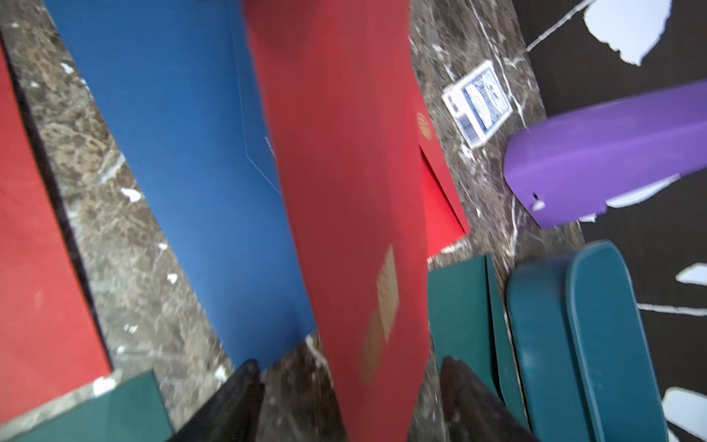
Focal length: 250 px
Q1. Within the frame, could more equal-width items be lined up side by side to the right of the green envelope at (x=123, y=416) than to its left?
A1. Yes.

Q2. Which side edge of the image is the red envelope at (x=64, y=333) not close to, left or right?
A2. Right.

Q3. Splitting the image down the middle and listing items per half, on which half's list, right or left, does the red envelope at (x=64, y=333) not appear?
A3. Right.

